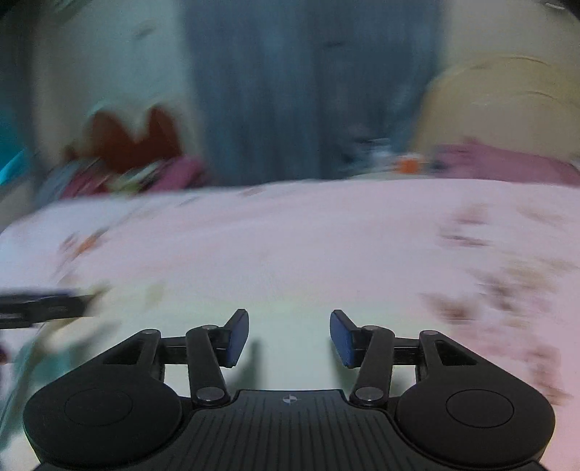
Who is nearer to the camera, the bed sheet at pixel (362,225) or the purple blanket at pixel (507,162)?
the bed sheet

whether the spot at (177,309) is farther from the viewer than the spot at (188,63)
no

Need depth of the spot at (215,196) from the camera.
406 millimetres

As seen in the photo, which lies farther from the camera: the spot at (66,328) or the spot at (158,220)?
the spot at (158,220)

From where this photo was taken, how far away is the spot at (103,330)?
225 millimetres

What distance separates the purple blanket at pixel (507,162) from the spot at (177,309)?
1504 millimetres

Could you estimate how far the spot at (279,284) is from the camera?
246 millimetres

